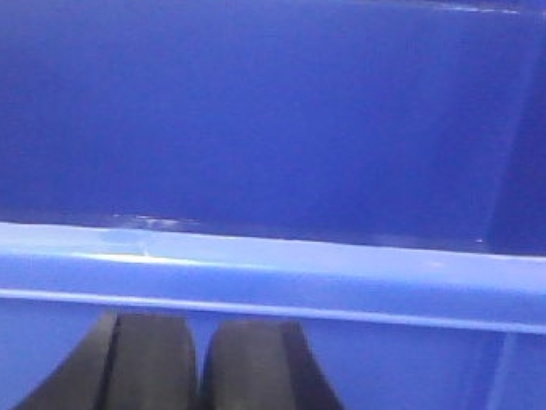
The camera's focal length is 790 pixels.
The spot at pixel (269, 330) appears at a camera distance of 11.4cm.
In this photo, of the spot at pixel (292, 181) and the spot at pixel (505, 324), the one closer to the camera is the spot at pixel (505, 324).
Seen from the camera, the spot at pixel (465, 348) lies at a depth of 23.7cm.
A string stretched from the spot at pixel (505, 324) to the spot at pixel (465, 348) would measure 1.4cm.
